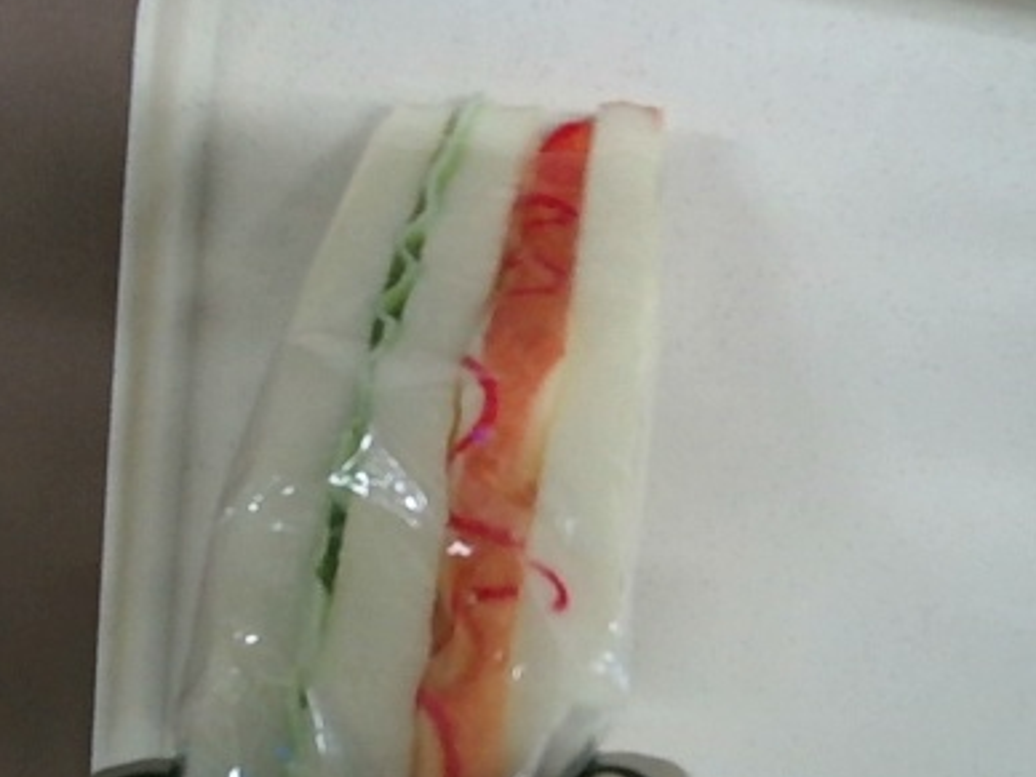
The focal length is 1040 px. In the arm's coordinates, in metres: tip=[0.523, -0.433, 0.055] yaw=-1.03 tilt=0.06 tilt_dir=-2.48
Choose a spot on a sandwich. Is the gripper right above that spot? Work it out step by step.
Sandwich: at (444, 524)
Going straight down, the gripper lands at: (469, 571)
Gap right in the image ≈ 0.002 m
Gap up in the image ≈ 0.046 m
Image right, in the arm's axes = (cos(yaw), sin(yaw)) = (cos(-1.03), sin(-1.03)) = (0.515, -0.857)
Image up, in the arm's axes = (-sin(yaw), cos(yaw)) = (0.857, 0.515)
Move = gap right · image right + gap up · image up = 0.002 · (0.515, -0.857) + 0.046 · (0.857, 0.515) = (0.040, 0.022) m
New position = tip + move = (0.523, -0.433) + (0.040, 0.022) = (0.563, -0.411) m
Distance to move = √(0.040² + 0.022²) = 0.046 m
Lined up (within 0.02 m)? 0.046 ≥ 0.02, so no
